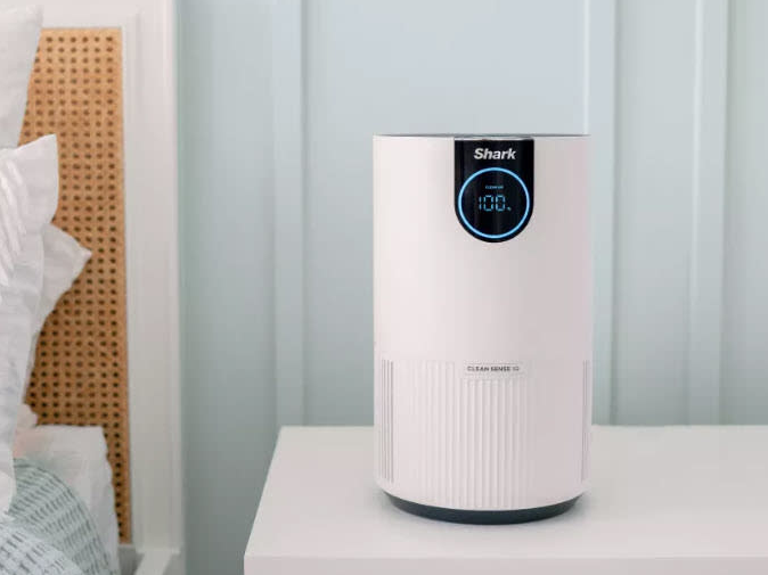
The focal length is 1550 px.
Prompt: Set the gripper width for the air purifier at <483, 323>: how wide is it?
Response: Looks like 0.21 m.

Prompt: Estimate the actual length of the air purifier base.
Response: Best guess, 0.18 m.

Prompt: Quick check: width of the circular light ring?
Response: Just about 0.07 m.

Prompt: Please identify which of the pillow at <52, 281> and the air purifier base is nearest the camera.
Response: The air purifier base is nearer the lens.

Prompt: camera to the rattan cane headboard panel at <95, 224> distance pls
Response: 1.94 m from the camera.

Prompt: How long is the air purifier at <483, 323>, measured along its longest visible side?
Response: It comes to about 0.38 m.

